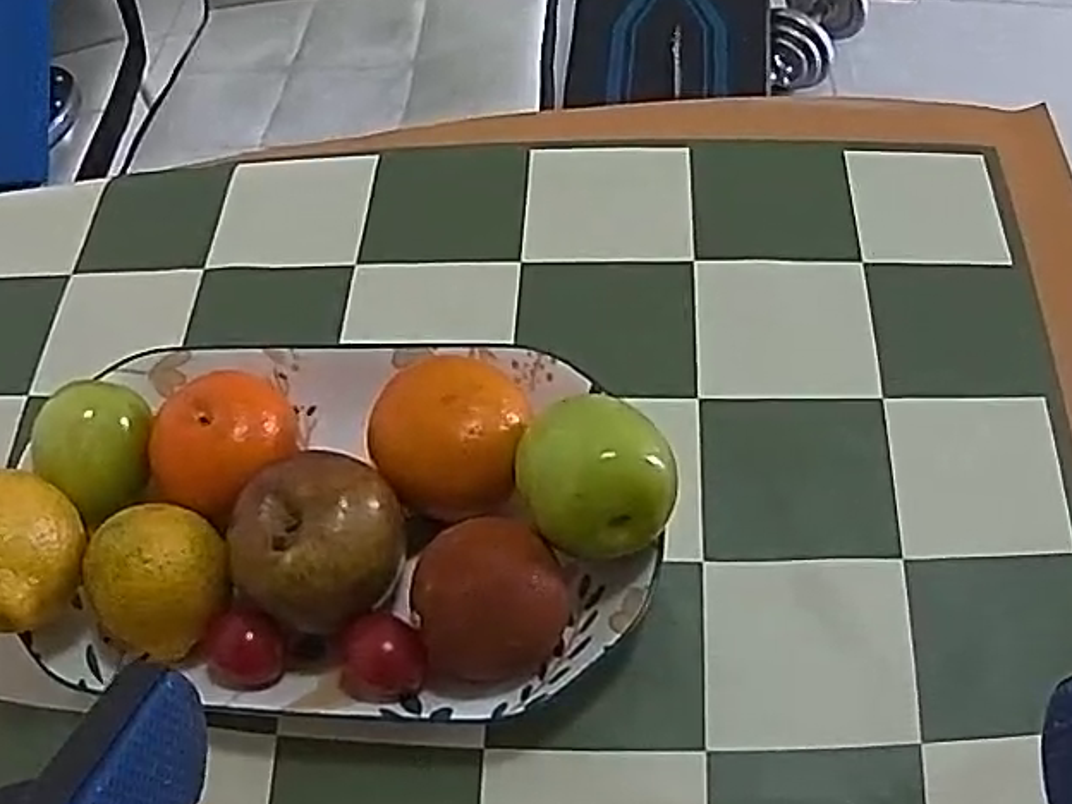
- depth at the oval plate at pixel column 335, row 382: 0.436 meters
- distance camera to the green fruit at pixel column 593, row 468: 0.356 meters
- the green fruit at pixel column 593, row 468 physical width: 0.055 meters
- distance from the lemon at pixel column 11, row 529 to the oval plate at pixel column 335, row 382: 0.152 meters
